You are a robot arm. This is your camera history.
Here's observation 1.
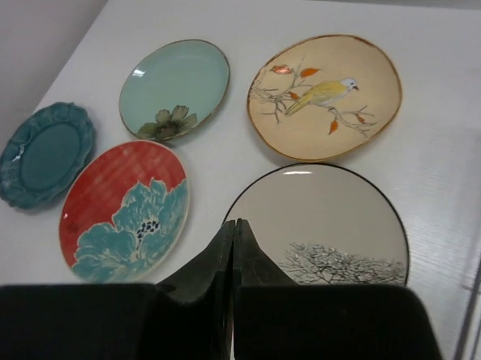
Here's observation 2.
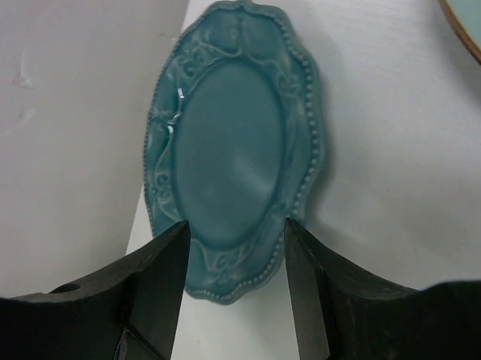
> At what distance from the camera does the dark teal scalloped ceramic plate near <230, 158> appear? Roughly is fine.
Roughly 23 cm.
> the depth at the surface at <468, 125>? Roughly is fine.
It's 12 cm away.
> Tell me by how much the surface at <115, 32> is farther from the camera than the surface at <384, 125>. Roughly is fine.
17 cm, approximately.
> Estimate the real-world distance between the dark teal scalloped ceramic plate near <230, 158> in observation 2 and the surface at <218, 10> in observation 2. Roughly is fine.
It comes to 10 cm.
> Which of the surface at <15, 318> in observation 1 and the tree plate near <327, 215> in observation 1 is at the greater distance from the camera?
The tree plate near <327, 215> in observation 1.
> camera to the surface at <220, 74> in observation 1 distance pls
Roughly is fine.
Around 50 cm.
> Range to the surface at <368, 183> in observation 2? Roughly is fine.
Close to 15 cm.
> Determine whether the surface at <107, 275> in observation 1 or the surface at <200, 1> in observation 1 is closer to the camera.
The surface at <107, 275> in observation 1 is nearer the lens.
